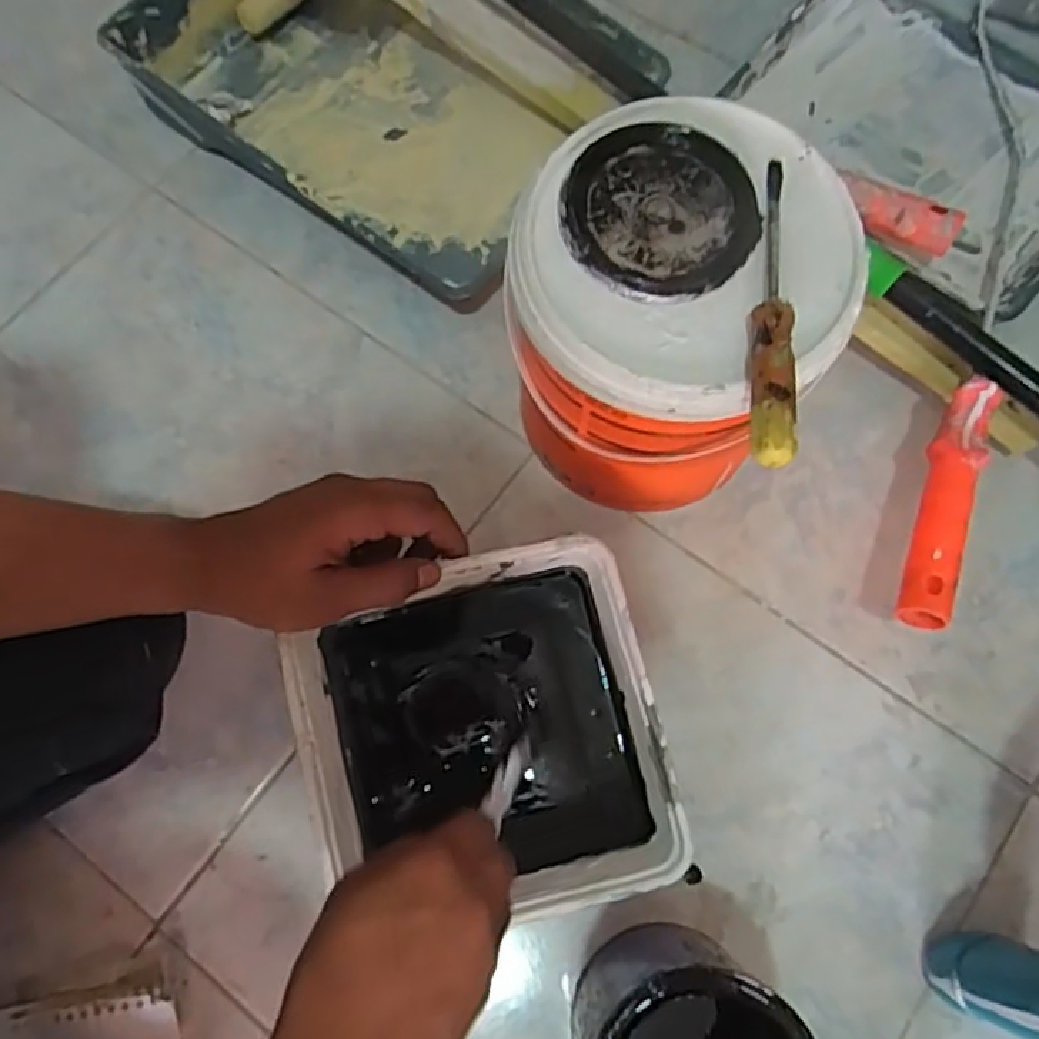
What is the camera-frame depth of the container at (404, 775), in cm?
47.2
